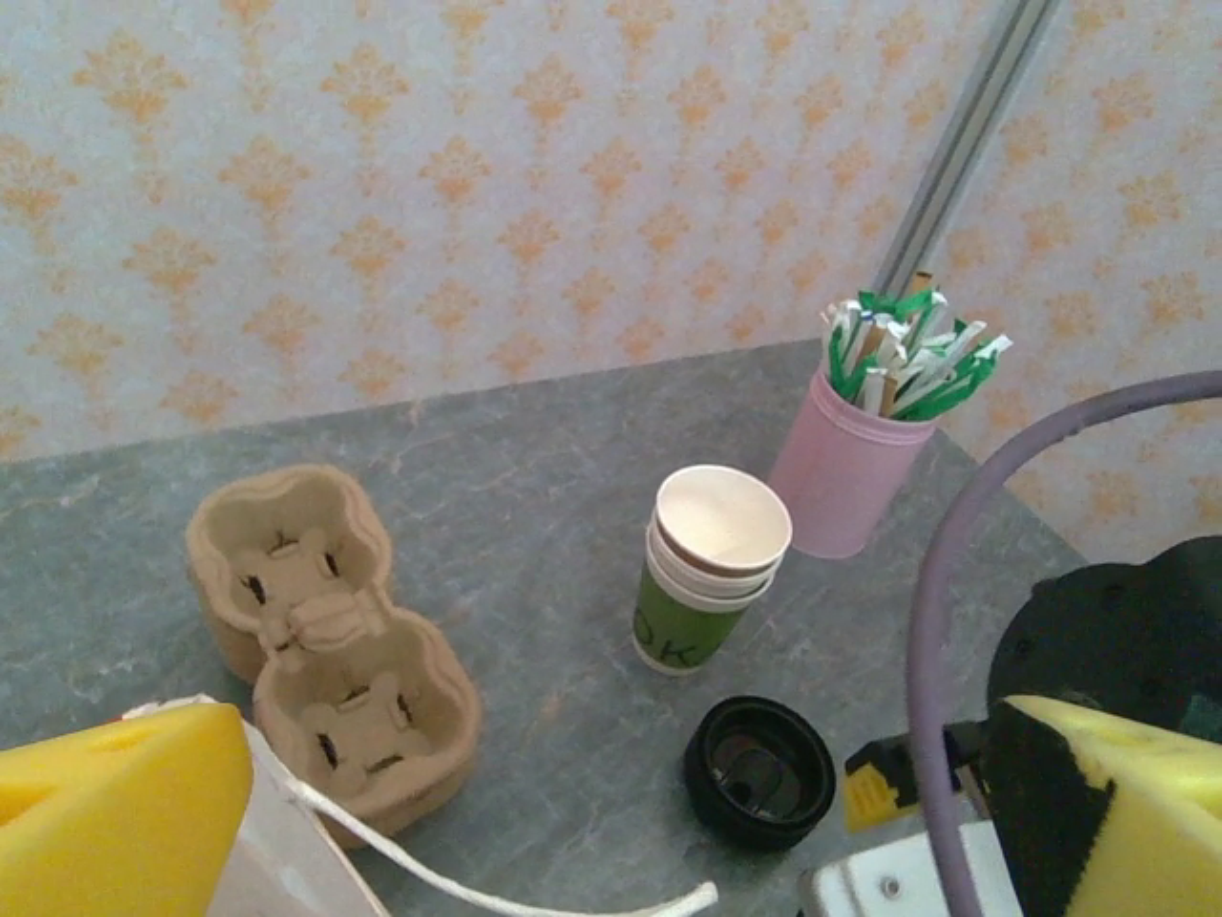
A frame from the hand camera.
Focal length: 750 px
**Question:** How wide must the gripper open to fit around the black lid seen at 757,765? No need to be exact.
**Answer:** 9 cm

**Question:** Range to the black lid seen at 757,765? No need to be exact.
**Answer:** 48 cm

